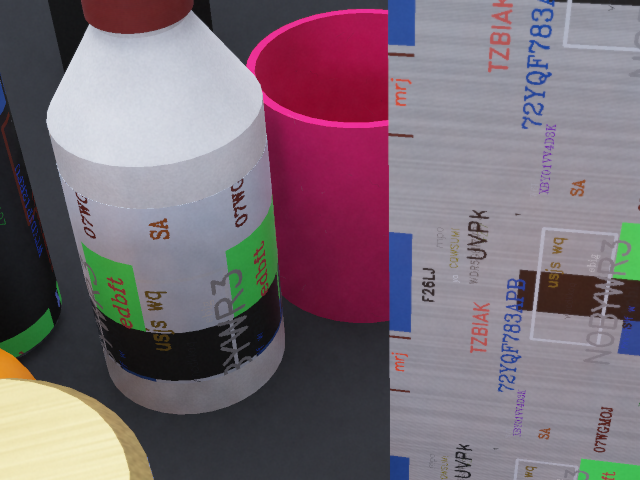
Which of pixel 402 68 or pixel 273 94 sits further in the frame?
pixel 273 94

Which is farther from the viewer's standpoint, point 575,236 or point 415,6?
point 575,236

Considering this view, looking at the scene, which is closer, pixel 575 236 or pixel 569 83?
pixel 569 83

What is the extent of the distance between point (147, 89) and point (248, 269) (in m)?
0.069

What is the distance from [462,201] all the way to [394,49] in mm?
33

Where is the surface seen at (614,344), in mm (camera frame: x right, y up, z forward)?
(58, -21, 214)

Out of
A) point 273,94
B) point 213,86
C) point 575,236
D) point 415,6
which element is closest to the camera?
point 415,6

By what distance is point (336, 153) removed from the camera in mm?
339

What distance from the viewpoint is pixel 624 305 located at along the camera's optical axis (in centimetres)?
20.7

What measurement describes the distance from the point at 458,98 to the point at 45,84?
0.374 m

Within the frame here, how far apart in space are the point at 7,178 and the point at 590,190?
0.684 feet

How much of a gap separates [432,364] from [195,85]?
0.365ft

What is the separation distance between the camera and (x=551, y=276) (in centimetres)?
20.6

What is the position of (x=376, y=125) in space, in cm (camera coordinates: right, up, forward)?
(1.7, 3.5, 33.3)

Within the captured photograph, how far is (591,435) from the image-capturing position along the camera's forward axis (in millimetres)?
232

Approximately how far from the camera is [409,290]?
0.215 meters

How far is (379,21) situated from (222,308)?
126 millimetres

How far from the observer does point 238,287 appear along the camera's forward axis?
1.085ft

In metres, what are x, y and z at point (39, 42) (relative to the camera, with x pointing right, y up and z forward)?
(-0.144, 0.101, 0.553)

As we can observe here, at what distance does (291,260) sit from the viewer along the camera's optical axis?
380 millimetres

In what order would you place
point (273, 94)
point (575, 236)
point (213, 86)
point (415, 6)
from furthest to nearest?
1. point (273, 94)
2. point (213, 86)
3. point (575, 236)
4. point (415, 6)

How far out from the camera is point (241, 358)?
34.9cm

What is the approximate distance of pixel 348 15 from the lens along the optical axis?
389mm
